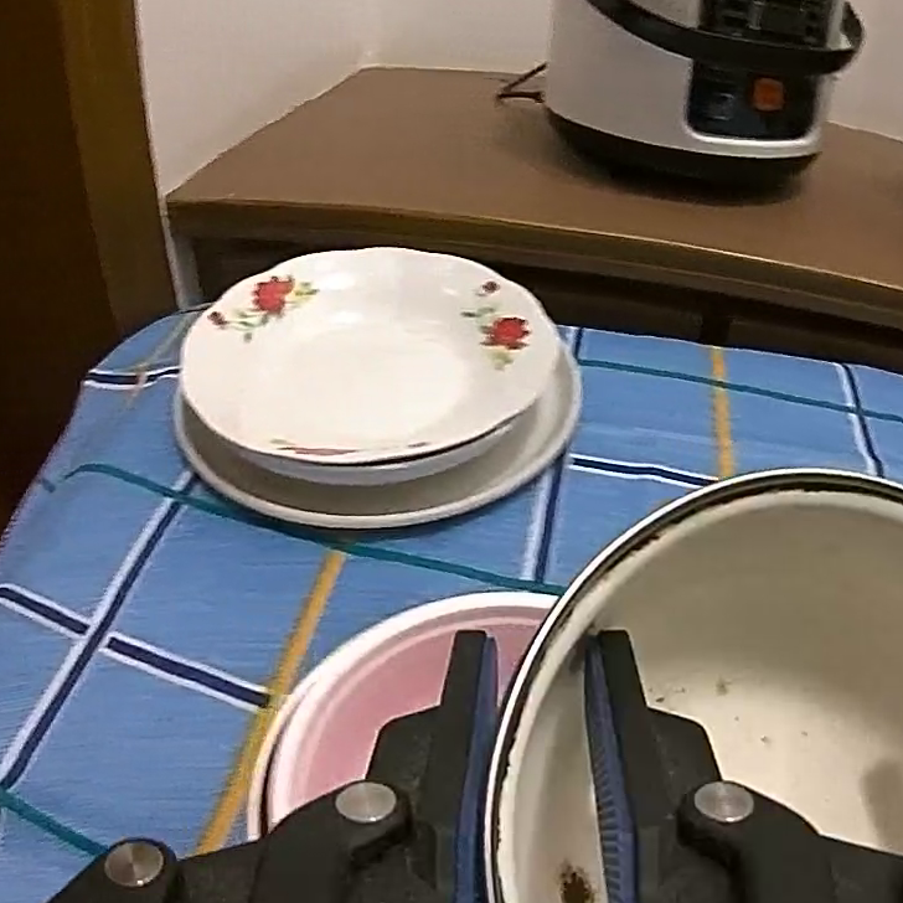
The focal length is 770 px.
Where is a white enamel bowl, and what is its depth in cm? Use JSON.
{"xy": [810, 613], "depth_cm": 13.4}
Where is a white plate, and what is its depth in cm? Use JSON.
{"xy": [362, 356], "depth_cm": 38.1}
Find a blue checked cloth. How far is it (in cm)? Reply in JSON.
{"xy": [114, 664], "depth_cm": 24.8}
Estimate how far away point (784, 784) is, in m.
0.139
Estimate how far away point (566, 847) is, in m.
0.116
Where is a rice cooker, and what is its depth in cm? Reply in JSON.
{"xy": [707, 31], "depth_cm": 40.6}
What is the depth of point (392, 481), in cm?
31.3
